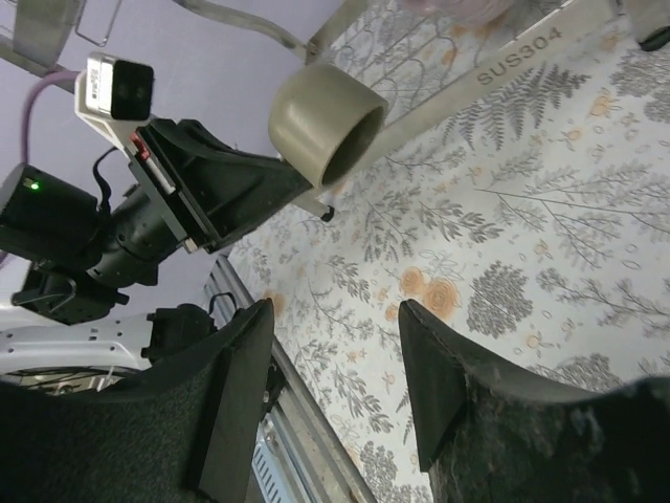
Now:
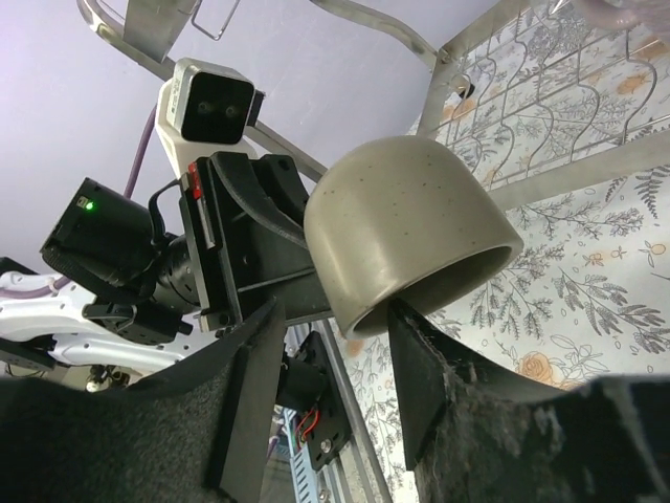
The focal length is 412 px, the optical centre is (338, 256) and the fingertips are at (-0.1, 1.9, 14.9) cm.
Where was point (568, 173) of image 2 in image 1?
[414, 121]
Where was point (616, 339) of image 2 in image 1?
[458, 240]
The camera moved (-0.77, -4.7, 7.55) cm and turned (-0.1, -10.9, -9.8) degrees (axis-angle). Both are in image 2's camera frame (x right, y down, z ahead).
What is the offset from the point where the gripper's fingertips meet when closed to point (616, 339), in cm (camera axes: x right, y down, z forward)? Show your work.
In image 1: (458, 240)
Lens distortion: small
Corrected for the turn = (458, 240) rotated by (0.1, 10.9, 9.8) degrees = (550, 267)
Shift in y = 267 - 339 = -72 px
Pixels from centre = 267 - 256 = 11 px
Depth = (focal length × move down - pixels from centre × move ahead) / shift = (412 × (-4.7) - 11 × 7.55) / (-72) = (-1936.4 - 83.05) / (-72) = -2019.45 / (-72) = 28.0 cm
Right of the camera ≈ 19.1 cm
Down from the camera ≈ 5.7 cm
From the fingertips = (right, down, depth) - fingertips = (19.1, 5.7, 28.0) - (-0.1, 1.9, 14.9) = (19.2, 3.8, 13.1) cm
Is that point where the fingertips would close? no
